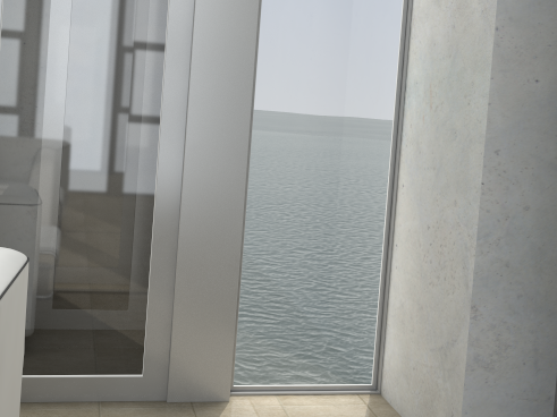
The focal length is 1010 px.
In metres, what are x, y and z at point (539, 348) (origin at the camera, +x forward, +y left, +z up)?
(3.50, -0.91, -0.49)

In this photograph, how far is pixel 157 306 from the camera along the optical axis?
4067mm

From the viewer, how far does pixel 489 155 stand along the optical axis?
11.0 feet

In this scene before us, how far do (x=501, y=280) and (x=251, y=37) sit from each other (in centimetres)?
138

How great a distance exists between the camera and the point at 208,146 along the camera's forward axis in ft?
13.1

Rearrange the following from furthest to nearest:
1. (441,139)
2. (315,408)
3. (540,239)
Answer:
(315,408), (441,139), (540,239)

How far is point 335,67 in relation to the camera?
164 inches

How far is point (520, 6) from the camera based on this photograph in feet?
10.9

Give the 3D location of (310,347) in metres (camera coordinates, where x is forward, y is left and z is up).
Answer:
(4.31, -0.14, -0.59)

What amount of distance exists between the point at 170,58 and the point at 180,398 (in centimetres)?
135

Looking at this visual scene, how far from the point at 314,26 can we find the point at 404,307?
121cm

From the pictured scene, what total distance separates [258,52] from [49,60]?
815mm

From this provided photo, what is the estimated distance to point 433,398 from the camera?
147 inches

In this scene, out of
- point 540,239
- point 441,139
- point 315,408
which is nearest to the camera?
point 540,239

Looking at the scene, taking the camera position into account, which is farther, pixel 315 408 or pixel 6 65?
pixel 315 408

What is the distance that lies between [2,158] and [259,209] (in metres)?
1.02

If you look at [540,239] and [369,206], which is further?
[369,206]

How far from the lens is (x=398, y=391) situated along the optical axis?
4131mm

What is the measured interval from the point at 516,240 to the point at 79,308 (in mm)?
1713

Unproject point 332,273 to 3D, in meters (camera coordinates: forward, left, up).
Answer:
(4.29, -0.23, -0.28)

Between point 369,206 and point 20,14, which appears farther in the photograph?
point 369,206

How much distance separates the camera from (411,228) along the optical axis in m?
4.06

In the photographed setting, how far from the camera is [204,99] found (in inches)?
156
